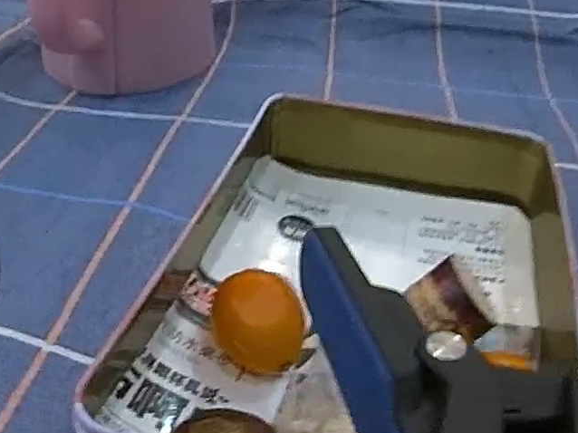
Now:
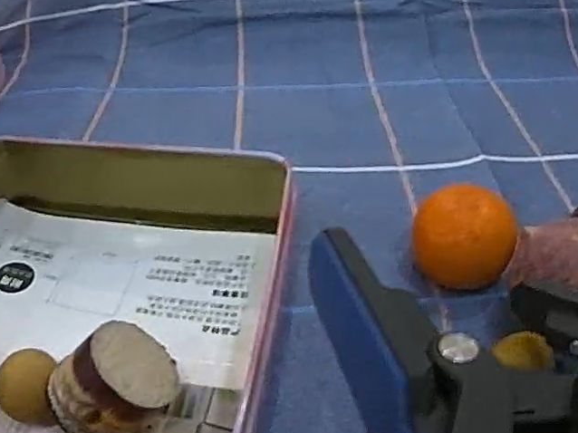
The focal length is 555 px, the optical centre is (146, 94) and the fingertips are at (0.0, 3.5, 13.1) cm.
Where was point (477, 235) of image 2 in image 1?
out of view
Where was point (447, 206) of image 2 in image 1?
out of view
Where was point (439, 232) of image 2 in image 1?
out of view
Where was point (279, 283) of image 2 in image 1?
[571, 243]
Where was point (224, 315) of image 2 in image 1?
[489, 267]
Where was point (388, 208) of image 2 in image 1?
out of view
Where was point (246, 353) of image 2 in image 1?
[524, 298]
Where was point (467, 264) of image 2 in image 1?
out of view
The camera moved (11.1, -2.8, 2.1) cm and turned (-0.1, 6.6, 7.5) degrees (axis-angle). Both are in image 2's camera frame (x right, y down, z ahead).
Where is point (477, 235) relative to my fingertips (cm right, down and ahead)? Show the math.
Same point in image 1: out of view, so can't triangulate
Depth by eye ≈ 18.3 cm
Right of the camera ≈ 12.9 cm
Down from the camera ≈ 5.5 cm
Offset = (right, down, depth) - fingertips = (12.9, 5.5, 18.3) - (0.0, 3.5, 13.1) = (12.9, 2.0, 5.2) cm
Between the fingers? no
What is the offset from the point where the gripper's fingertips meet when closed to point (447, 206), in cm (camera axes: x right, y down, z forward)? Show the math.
Same point in image 1: out of view, so can't triangulate
Depth by eye ≈ 19.6 cm
Right of the camera ≈ 12.1 cm
Down from the camera ≈ 4.5 cm
Offset = (right, down, depth) - fingertips = (12.1, 4.5, 19.6) - (0.0, 3.5, 13.1) = (12.1, 1.0, 6.5) cm
Between the fingers? no
